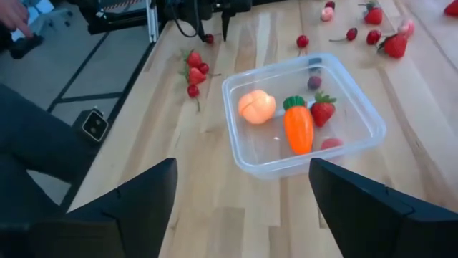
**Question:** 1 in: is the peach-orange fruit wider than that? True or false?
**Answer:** true

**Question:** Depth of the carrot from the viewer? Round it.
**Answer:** 12 in

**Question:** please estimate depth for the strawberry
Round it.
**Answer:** 13 in

